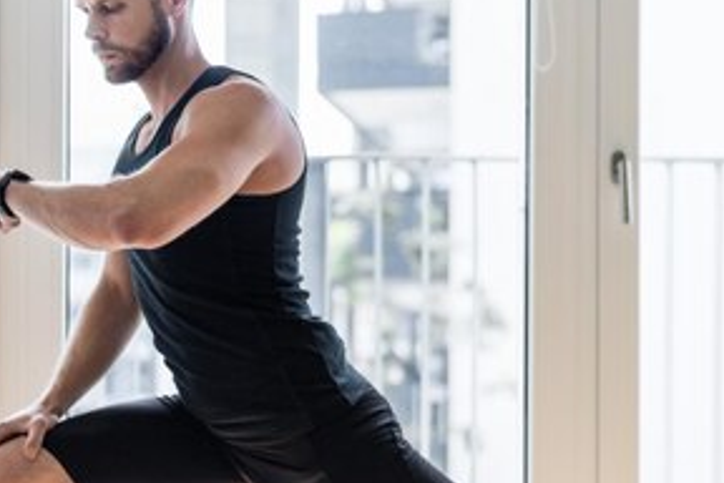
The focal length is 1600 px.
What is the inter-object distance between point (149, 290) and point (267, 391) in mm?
251

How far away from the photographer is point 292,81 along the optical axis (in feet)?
10.6

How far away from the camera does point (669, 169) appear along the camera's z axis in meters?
4.17

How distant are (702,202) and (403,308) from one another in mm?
898

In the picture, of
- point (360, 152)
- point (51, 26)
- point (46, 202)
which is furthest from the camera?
point (360, 152)

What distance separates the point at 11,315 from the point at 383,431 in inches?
37.5

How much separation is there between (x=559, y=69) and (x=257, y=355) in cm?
100

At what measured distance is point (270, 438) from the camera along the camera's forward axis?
7.17 ft

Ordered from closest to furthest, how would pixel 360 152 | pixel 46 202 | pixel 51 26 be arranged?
pixel 46 202 → pixel 51 26 → pixel 360 152

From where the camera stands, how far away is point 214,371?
2212 millimetres

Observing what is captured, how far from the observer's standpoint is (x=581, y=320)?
2916 millimetres

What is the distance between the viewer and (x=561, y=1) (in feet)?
9.61

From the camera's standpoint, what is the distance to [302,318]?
2.24 meters

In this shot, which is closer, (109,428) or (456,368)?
(109,428)

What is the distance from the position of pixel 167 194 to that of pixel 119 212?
65 millimetres

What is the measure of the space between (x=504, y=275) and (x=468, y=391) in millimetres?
305

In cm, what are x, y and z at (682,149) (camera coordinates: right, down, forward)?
(87, -25, 435)

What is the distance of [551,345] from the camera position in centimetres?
291

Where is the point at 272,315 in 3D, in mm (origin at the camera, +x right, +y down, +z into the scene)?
(-124, 103, 2212)

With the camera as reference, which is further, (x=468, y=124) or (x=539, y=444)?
(x=468, y=124)

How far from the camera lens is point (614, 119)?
2927mm

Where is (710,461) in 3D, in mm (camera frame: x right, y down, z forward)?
(927, 587, 4263)

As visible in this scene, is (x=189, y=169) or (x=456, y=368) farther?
(x=456, y=368)
